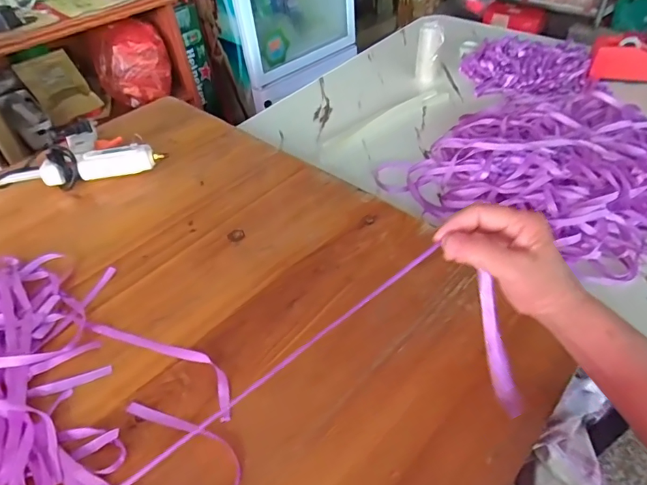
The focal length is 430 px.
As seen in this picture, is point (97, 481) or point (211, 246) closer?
point (97, 481)

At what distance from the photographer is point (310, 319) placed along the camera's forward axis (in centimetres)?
45.8

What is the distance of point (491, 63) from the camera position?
910mm

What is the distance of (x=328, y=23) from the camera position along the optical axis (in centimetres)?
209.9

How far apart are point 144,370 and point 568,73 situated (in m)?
0.933

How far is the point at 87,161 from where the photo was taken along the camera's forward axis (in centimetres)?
65.6

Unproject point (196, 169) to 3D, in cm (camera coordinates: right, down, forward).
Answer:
(-20.2, -11.5, 68.9)

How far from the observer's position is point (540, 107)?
2.449ft

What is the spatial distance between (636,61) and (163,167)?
94.9 centimetres

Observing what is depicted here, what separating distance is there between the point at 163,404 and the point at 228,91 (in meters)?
1.841

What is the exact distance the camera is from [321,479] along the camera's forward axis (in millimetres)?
356

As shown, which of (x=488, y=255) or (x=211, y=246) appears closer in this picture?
(x=488, y=255)

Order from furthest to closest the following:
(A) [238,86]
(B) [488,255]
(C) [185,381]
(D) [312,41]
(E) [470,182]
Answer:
(D) [312,41] → (A) [238,86] → (E) [470,182] → (C) [185,381] → (B) [488,255]

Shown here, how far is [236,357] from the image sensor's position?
44.0 centimetres

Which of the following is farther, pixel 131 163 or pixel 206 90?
pixel 206 90

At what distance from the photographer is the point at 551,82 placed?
0.868m

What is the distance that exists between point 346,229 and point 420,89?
51.1 cm

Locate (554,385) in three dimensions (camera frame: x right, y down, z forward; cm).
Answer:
(22.1, 13.7, 41.4)

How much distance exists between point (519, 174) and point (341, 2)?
1.734 metres

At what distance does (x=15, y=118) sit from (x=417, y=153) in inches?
51.27

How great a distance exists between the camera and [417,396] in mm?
409

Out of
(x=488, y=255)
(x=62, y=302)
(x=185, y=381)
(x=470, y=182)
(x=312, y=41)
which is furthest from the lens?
(x=312, y=41)

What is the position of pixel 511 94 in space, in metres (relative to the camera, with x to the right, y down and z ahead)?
(0.374, -0.295, 0.861)
